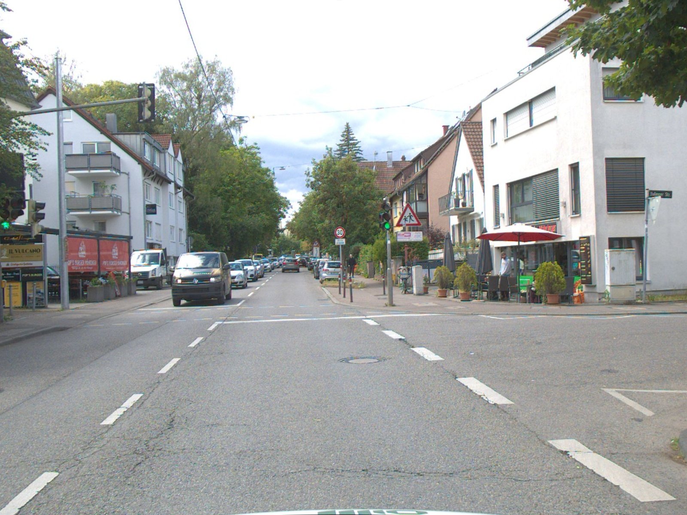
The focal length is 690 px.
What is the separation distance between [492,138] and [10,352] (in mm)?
22365

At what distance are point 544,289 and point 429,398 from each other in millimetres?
13557

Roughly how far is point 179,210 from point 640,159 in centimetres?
4481

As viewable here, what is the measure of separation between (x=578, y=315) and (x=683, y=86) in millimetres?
9927

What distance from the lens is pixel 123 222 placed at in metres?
48.5

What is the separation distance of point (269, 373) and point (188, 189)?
63714 mm

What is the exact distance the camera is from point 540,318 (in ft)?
56.3

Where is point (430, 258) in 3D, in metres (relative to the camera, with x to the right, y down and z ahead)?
(5.34, 0.06, 42.38)

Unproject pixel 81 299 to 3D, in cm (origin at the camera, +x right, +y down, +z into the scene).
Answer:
(-1062, 164, 2798)

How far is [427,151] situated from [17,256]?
3739 cm

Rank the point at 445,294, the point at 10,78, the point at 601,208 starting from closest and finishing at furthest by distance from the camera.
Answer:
the point at 10,78 → the point at 601,208 → the point at 445,294

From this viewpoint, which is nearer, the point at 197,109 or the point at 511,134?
the point at 511,134

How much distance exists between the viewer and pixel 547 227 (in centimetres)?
2489

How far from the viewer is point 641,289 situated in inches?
875

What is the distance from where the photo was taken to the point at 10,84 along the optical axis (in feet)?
52.3

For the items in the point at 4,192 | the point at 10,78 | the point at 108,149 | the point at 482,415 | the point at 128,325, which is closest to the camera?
the point at 482,415

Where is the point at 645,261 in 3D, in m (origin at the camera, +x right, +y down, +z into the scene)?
(9.77, 0.12, 22.52)

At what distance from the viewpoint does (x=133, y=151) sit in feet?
161

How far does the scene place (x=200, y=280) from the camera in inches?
991

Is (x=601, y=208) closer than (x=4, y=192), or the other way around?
(x=4, y=192)

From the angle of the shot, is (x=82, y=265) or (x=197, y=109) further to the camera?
(x=197, y=109)

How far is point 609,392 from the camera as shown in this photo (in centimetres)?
791

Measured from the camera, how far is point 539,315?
58.6 feet
